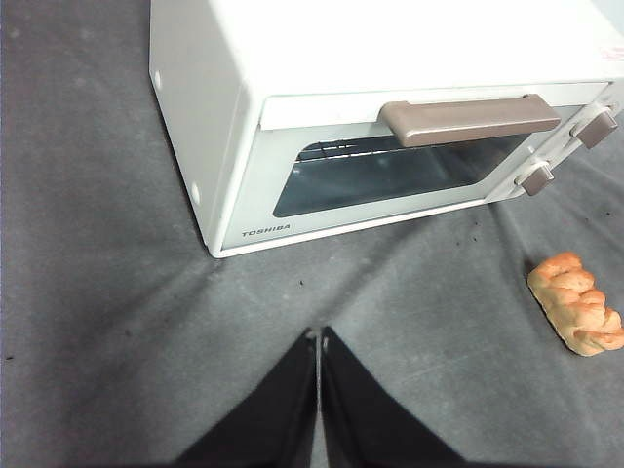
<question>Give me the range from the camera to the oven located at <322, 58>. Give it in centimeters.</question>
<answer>23.3cm</answer>
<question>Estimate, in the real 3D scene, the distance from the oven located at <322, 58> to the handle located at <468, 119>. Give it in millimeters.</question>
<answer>98mm</answer>
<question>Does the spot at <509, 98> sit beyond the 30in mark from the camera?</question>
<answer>no</answer>
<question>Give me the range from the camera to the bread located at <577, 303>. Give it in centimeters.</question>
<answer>43.9cm</answer>
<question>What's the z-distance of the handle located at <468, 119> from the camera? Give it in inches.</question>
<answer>10.6in</answer>
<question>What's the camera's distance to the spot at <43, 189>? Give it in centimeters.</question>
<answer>36.9cm</answer>
